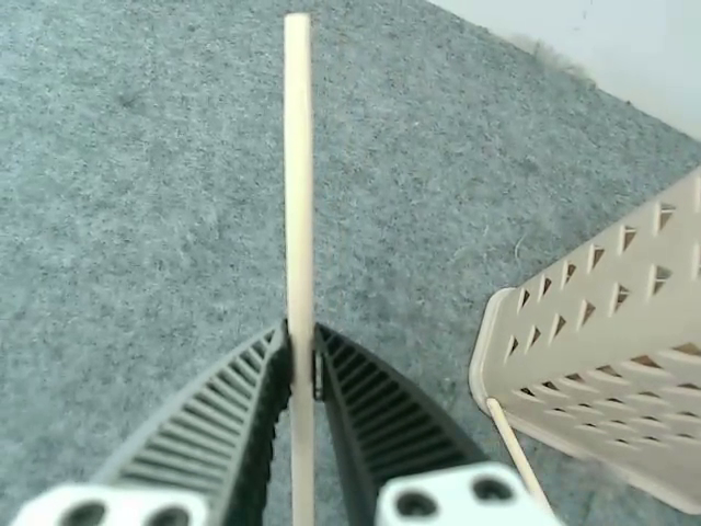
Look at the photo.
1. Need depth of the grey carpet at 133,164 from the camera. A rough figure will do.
25 cm
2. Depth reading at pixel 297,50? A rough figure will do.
11 cm
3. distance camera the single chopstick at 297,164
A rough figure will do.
12 cm
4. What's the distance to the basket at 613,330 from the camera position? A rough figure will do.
16 cm
